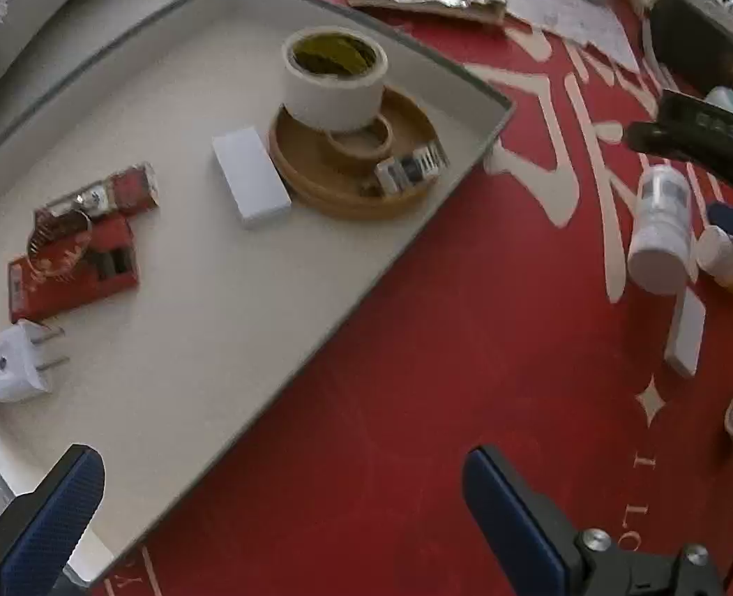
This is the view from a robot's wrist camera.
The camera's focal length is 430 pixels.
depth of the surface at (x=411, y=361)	18.1 cm.
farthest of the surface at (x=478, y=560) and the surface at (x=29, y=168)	The surface at (x=29, y=168).
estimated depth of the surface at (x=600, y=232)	22.4 cm.
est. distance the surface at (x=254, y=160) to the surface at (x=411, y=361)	11.5 cm.
